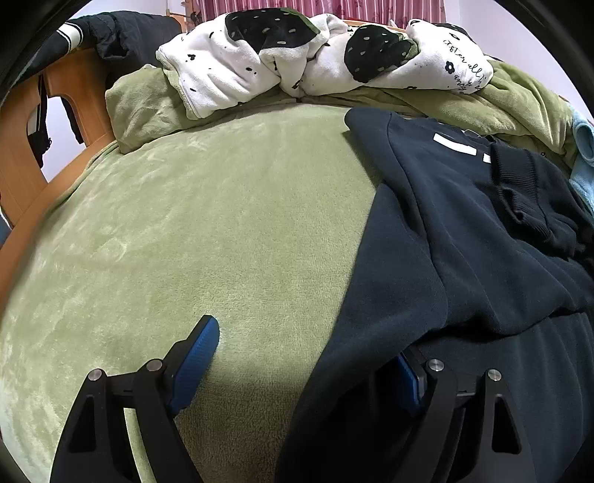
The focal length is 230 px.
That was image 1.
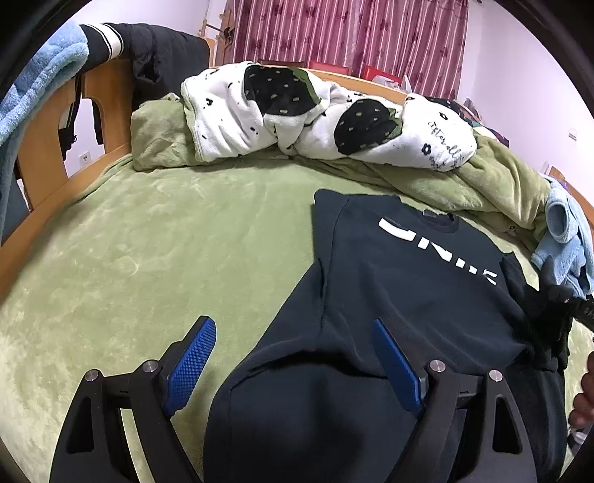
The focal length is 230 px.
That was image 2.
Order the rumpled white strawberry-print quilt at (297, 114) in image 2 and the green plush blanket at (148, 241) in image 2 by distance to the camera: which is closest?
The nearer one is the green plush blanket.
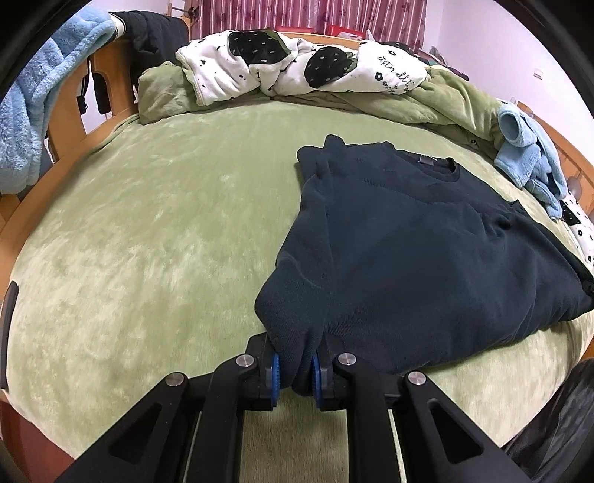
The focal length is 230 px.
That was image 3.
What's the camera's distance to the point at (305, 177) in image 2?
45.8 centimetres from the camera.
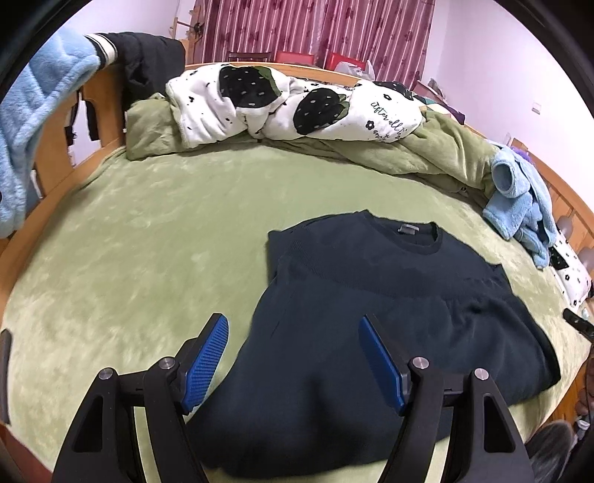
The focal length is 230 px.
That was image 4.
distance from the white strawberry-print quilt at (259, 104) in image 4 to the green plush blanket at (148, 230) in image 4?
My estimate is 39.6 centimetres.
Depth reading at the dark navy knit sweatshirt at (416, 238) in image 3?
19.6 centimetres from the camera.
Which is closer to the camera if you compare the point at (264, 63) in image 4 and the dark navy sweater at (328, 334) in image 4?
The closer one is the dark navy sweater at (328, 334) in image 4.
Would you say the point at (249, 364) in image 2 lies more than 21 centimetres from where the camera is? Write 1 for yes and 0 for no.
0
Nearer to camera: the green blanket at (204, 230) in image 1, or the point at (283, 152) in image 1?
The closer one is the green blanket at (204, 230) in image 1.
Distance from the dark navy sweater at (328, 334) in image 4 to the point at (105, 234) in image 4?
That's roughly 37.3 centimetres.
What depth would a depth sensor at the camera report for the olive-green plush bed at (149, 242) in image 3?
Looks like 20.0 centimetres.
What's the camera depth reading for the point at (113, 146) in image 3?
The camera is 36.2 centimetres from the point at (113, 146) in image 3.
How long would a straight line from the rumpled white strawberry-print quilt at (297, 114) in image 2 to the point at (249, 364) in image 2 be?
approx 43.2 centimetres
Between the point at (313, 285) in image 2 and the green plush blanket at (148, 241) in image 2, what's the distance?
They're about 22.6 centimetres apart.
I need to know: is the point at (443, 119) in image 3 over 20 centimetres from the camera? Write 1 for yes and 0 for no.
1
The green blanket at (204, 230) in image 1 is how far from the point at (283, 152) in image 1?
Roughly 12.8 centimetres in a straight line.
